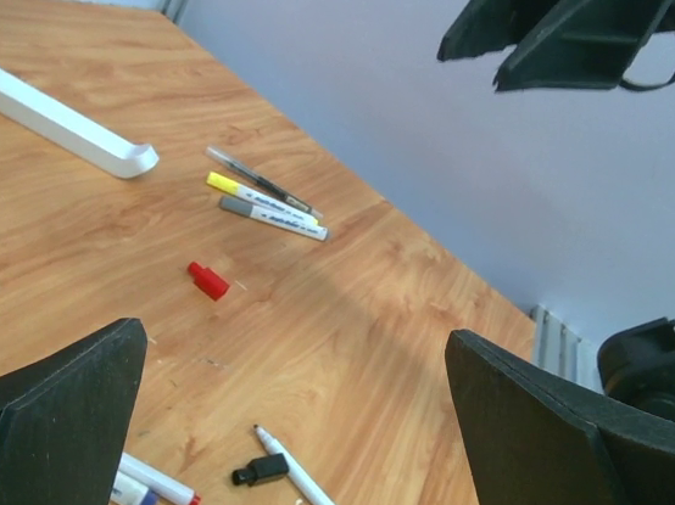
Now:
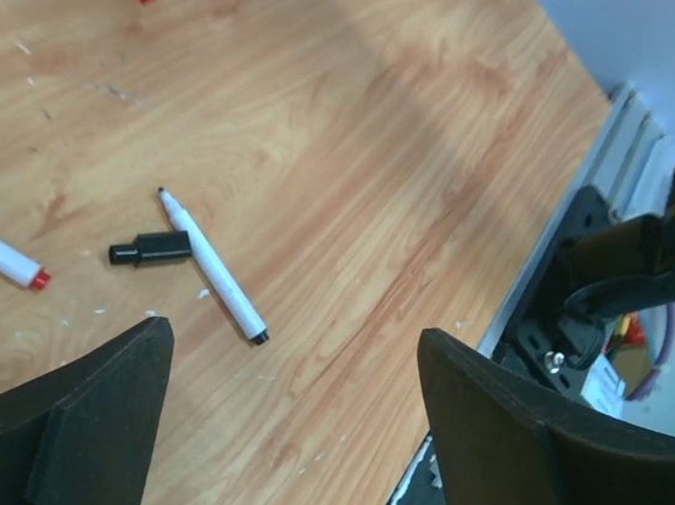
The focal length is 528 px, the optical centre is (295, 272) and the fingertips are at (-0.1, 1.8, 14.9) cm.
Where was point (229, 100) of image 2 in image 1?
[282, 357]
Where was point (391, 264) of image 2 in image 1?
[421, 464]
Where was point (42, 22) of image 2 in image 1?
[159, 322]
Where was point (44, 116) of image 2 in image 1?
[171, 384]
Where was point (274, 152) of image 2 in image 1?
[319, 390]
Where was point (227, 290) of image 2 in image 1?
[315, 496]
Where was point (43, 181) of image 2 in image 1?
[179, 430]
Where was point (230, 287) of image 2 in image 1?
[318, 494]
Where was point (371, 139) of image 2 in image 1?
[379, 372]
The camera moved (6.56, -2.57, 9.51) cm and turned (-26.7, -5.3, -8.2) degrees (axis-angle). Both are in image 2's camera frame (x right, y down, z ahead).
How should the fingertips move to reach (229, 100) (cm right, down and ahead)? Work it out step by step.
In image 1: (282, 357)
Lens distortion: small
Without the rotation = (282, 357) rotated by (26.7, 5.3, 8.2) degrees = (338, 106)
Parallax in x = 338 - 229 = 109 px
Pixels from centre = 338 - 295 = 43 px
Depth = (focal length * move right - pixels from centre * move ahead) / parallax = (528 * 6.56 - 43 * 9.51) / 109 = (3463.68 - 408.93) / 109 = 3054.75 / 109 = 28.0 cm
Right of the camera = (x - centre x) * depth / focal length = (229 - 295) * 28.0 / 528 = -3.5 cm
Down from the camera = (y - centre y) * depth / focal length = (100 - 272) * 28.0 / 528 = -9.1 cm
Offset = (right, down, depth) - fingertips = (-3.5, -9.1, 28.0) - (-0.1, 1.8, 14.9) = (-3.4, -10.9, 13.1) cm
Is that point where the fingertips would close? no
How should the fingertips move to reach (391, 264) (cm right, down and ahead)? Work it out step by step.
In image 1: (421, 464)
Lens distortion: small
Without the rotation = (421, 464) rotated by (26.7, 5.3, 8.2) degrees = (454, 231)
Parallax in x = 454 - 391 = 63 px
Pixels from centre = 454 - 295 = 159 px
Depth = (focal length * move right - pixels from centre * move ahead) / parallax = (528 * 6.56 - 159 * 9.51) / 63 = (3463.68 - 1512.09) / 63 = 1951.59 / 63 = 31.0 cm
Right of the camera = (x - centre x) * depth / focal length = (391 - 295) * 31.0 / 528 = 5.6 cm
Down from the camera = (y - centre y) * depth / focal length = (264 - 272) * 31.0 / 528 = -0.5 cm
Offset = (right, down, depth) - fingertips = (5.6, -0.5, 31.0) - (-0.1, 1.8, 14.9) = (5.7, -2.3, 16.1) cm
Is that point where the fingertips would close? no
